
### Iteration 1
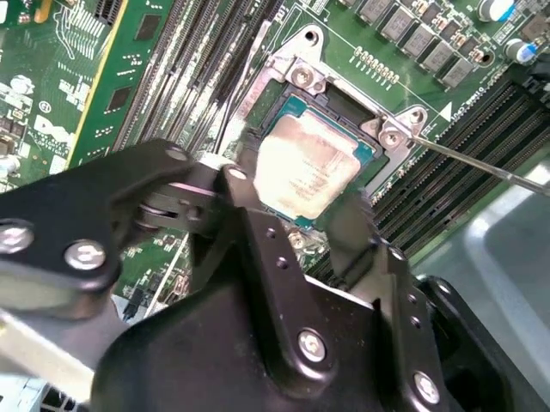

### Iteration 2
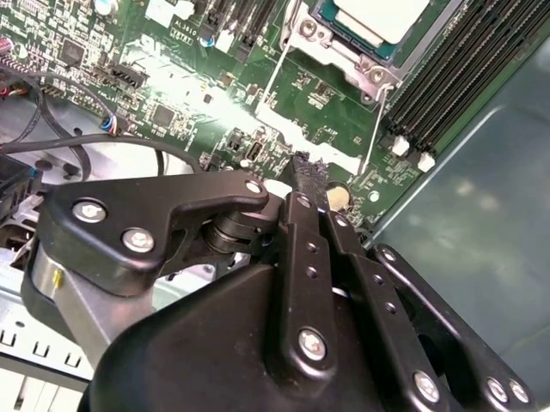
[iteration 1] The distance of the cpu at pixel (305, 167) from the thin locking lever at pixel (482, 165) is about 6.8 cm.

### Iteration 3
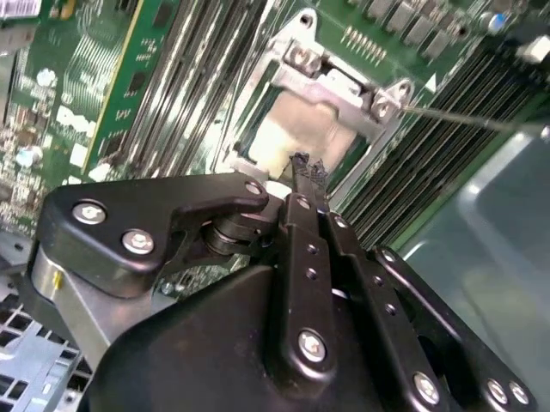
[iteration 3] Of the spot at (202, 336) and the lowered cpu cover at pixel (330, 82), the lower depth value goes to the spot at (202, 336).
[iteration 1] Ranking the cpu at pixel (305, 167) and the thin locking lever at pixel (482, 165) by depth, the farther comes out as the cpu.
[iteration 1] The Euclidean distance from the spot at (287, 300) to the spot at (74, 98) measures 13.7 cm.
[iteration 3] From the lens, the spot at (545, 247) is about 13.6 cm away.
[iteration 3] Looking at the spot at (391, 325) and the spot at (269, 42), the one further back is the spot at (269, 42).
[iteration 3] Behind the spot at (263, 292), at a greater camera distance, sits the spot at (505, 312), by 5.7 cm.
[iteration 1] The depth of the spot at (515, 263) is 14.7 cm.
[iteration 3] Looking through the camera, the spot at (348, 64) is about 15.5 cm away.
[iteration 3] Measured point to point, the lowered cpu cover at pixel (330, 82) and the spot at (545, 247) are 11.3 cm apart.
